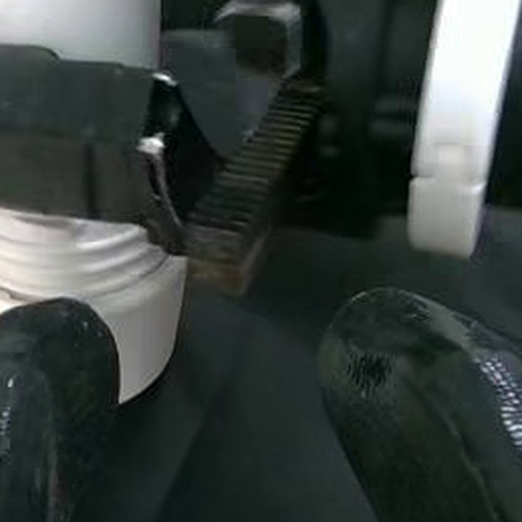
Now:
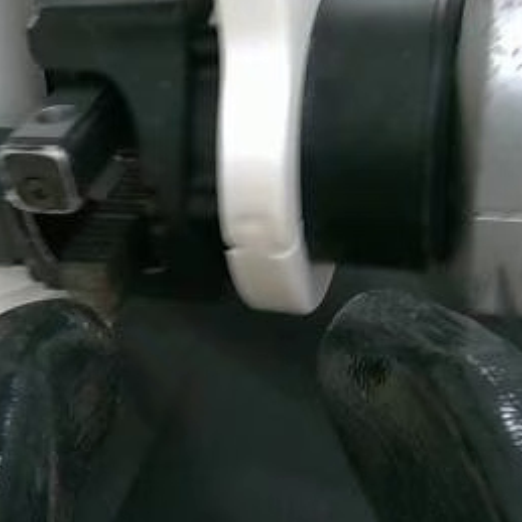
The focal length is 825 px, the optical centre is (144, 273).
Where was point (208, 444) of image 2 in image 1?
[260, 426]
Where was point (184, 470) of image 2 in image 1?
[235, 452]
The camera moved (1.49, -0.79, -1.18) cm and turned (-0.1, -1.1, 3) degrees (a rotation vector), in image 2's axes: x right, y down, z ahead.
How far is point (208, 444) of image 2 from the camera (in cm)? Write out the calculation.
In image 1: (260, 426)
Lens distortion: small
Without the rotation = (260, 426) rotated by (0.1, 1.1, -3) degrees = (284, 418)
Parallax in x = 284 - 208 = 76 px
Pixels from centre = 284 - 144 = 140 px
Depth = (focal length * move right - pixels from centre * move ahead) / parallax = (825 * 1.49 - 140 * (-1.18)) / 76 = (1229.25 - (-165.2)) / 76 = 1394.45 / 76 = 18.3 cm
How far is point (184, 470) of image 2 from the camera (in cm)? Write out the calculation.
In image 1: (235, 452)
Lens distortion: small
Without the rotation = (235, 452) rotated by (0.1, 1.1, -3) degrees = (260, 445)
Parallax in x = 260 - 184 = 76 px
Pixels from centre = 260 - 144 = 116 px
Depth = (focal length * move right - pixels from centre * move ahead) / parallax = (825 * 1.49 - 116 * (-1.18)) / 76 = (1229.25 - (-136.88)) / 76 = 1366.13 / 76 = 18.0 cm
